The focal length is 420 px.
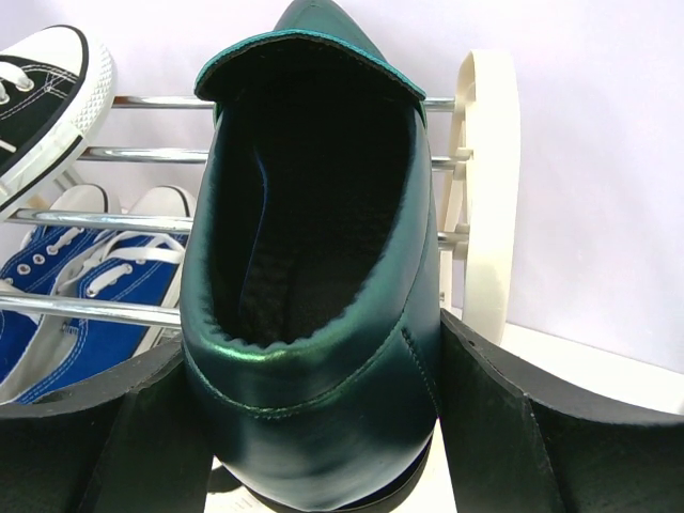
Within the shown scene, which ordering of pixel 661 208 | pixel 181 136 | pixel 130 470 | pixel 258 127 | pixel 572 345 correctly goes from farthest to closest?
pixel 572 345
pixel 181 136
pixel 661 208
pixel 258 127
pixel 130 470

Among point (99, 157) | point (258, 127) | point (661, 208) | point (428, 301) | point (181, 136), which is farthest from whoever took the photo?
point (181, 136)

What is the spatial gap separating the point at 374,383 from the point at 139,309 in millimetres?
161

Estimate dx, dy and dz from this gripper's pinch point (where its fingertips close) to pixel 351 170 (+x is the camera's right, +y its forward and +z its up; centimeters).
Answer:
(0.7, 0.4, 5.3)

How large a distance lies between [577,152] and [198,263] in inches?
13.10

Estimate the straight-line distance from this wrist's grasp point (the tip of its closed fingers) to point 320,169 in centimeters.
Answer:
5.3

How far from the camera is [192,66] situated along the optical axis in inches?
15.99

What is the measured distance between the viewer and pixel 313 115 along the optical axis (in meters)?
0.15

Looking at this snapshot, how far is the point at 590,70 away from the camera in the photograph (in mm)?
282

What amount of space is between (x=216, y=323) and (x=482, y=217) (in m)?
0.11

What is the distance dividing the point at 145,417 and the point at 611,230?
0.42m

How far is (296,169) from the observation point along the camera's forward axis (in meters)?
0.15

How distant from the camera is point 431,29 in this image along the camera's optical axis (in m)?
0.30

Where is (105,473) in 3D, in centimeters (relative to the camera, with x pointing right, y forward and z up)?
(-3.6, 6.2, -3.2)

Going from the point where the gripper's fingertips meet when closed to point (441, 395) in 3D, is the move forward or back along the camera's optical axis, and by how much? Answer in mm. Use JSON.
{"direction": "back", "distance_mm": 30}

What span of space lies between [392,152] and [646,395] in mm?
522

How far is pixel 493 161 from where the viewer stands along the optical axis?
6.13 inches

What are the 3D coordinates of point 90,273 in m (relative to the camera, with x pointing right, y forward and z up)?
(-0.206, 0.339, -0.011)

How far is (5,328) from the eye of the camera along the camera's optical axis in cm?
31.7

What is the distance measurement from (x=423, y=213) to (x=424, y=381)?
0.138ft

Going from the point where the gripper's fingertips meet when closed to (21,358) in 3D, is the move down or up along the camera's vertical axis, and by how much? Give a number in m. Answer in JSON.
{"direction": "down", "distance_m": 0.050}

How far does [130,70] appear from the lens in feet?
1.44

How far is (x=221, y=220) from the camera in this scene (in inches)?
4.74

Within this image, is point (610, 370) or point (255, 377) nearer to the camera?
point (255, 377)

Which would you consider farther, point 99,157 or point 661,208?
point 661,208

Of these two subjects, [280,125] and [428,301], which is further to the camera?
[280,125]

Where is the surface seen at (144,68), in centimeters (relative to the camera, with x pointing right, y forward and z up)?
(-20.5, 43.1, 19.9)
